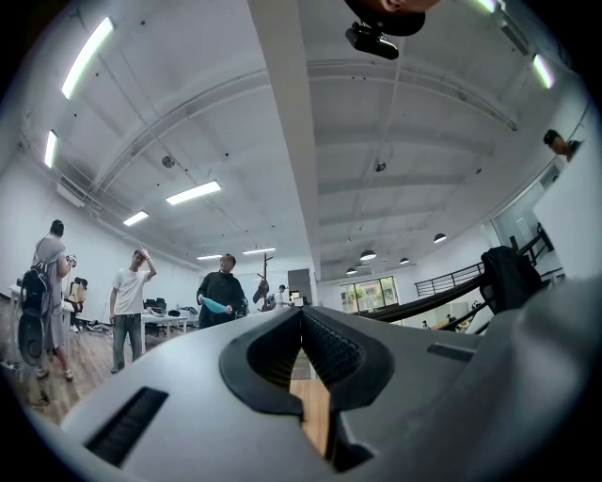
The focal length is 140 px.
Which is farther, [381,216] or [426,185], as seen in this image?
[381,216]

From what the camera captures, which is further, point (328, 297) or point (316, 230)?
point (328, 297)

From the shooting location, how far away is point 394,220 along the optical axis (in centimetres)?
435.4

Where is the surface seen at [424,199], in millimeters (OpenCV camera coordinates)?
(3964, -1294, 3569)

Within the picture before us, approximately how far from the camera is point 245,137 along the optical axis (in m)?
1.899

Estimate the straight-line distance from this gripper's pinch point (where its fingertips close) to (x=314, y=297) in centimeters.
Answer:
536.4

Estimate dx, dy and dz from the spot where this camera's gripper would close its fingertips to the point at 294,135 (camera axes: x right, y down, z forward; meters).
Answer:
(-0.042, -0.750, 0.709)

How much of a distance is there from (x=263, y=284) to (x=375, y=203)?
148.93 inches

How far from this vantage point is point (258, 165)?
7.990 feet

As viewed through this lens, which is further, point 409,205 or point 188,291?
point 188,291

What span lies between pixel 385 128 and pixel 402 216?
3288 millimetres

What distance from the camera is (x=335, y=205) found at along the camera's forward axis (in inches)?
147.74

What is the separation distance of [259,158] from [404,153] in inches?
116.41

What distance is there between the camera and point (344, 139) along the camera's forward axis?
2063 millimetres

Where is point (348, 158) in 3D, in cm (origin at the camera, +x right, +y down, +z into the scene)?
(94.2, -157.9, 246.2)

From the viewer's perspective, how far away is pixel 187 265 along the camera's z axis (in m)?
4.964

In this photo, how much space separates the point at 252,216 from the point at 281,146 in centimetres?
218.5

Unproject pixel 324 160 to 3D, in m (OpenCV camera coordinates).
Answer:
(0.457, -1.510, 2.478)

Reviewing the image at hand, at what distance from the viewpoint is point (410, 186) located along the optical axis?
3.109 meters

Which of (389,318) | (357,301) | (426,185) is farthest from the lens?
(357,301)

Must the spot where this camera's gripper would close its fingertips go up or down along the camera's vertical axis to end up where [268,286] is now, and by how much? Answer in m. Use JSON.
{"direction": "down", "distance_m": 0.446}

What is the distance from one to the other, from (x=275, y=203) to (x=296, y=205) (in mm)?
575

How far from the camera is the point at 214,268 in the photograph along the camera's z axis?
211.45 inches

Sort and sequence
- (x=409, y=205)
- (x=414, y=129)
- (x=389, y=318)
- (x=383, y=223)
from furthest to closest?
(x=383, y=223)
(x=409, y=205)
(x=414, y=129)
(x=389, y=318)

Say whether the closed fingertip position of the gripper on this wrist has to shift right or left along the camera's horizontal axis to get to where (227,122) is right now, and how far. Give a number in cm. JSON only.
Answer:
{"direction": "left", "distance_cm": 108.4}

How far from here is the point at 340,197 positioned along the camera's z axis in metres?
3.459

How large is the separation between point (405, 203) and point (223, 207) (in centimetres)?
529.5
